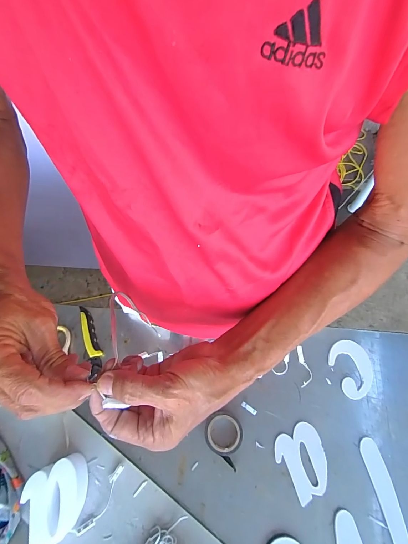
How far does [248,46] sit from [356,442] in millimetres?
504

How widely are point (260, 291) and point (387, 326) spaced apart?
1265 millimetres

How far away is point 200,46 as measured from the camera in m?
0.136

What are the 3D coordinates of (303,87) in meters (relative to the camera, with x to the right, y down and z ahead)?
(0.054, -0.100, 0.151)

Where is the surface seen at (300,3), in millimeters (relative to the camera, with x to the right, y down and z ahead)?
(42, -119, 123)

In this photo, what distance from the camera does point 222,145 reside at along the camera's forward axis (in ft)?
0.615

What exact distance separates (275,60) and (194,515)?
51.0 cm

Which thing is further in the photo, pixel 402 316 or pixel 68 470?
pixel 402 316

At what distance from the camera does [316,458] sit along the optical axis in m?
0.410

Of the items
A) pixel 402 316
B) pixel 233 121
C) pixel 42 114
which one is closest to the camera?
pixel 233 121

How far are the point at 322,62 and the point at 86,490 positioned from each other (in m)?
0.551

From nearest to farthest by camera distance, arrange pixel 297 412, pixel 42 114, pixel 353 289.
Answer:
1. pixel 42 114
2. pixel 353 289
3. pixel 297 412

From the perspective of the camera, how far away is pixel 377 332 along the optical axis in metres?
0.486

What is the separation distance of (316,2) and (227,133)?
72 millimetres

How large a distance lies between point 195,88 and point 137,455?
47.6 centimetres

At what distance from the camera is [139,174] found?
0.194 m

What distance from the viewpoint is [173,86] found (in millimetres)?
152

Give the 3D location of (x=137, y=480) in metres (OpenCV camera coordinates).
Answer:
(-0.097, 0.305, 0.408)

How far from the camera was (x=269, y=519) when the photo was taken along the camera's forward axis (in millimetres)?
384

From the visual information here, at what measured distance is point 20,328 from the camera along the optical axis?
0.722 feet

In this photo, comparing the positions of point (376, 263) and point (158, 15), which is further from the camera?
point (376, 263)

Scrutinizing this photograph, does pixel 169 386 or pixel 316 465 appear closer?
pixel 169 386

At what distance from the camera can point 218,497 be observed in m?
0.396
